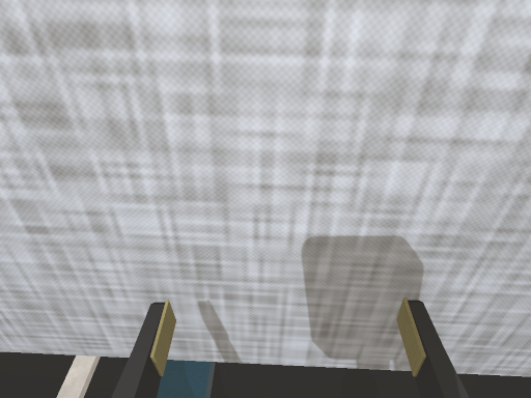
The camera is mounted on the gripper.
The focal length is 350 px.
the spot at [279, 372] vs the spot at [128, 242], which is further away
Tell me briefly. It would be the spot at [279, 372].
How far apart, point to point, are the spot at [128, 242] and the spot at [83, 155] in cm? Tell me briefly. About 3.7 centimetres, straight-line.
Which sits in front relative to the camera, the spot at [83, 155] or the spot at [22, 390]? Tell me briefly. The spot at [83, 155] is in front.
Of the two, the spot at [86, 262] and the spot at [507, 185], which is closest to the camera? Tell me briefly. The spot at [507, 185] is closest.
